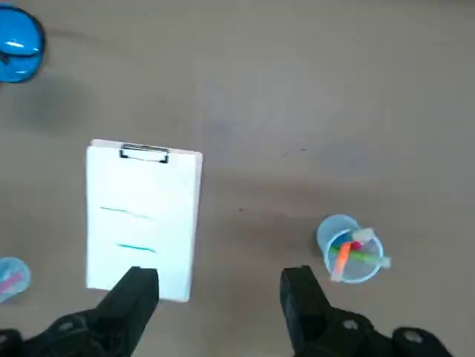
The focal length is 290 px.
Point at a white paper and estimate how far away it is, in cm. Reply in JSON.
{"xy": [141, 182], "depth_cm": 55.5}
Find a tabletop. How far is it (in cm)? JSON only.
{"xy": [237, 170], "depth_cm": 53.8}
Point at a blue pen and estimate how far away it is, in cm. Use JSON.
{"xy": [342, 239], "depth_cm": 47.6}
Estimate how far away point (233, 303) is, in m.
0.581
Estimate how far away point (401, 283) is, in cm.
54.4
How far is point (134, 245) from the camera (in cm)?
57.7
